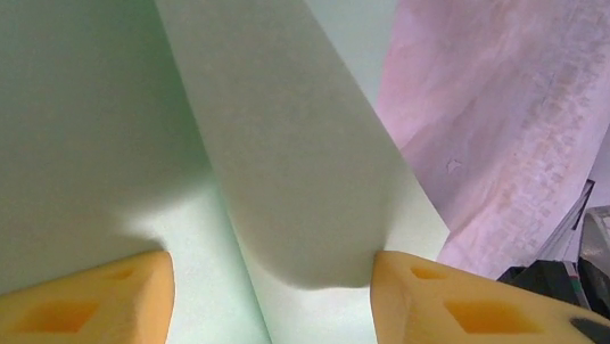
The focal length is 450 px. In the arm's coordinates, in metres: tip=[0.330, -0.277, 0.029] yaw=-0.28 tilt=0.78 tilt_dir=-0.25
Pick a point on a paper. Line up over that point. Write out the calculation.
Paper: pixel (46, 59)
Where the gripper would land: (267, 270)
Error right in the picture ≈ -0.030 m
Error up in the picture ≈ 0.051 m
Picture right, in the arm's axes = (cos(yaw), sin(yaw)) = (cos(-0.28), sin(-0.28)) = (0.961, -0.276)
Picture up, in the arm's axes = (-sin(yaw), cos(yaw)) = (0.276, 0.961)
Move = error right · picture right + error up · picture up = -0.030 · (0.961, -0.276) + 0.051 · (0.276, 0.961) = (-0.015, 0.057) m
Target = tip + move = (0.330, -0.277) + (-0.015, 0.057) = (0.315, -0.220) m
Distance to move = √((-0.015)² + 0.057²) = 0.059 m
Lined up already (within 0.02 m)? 0.059 ≥ 0.02, so no
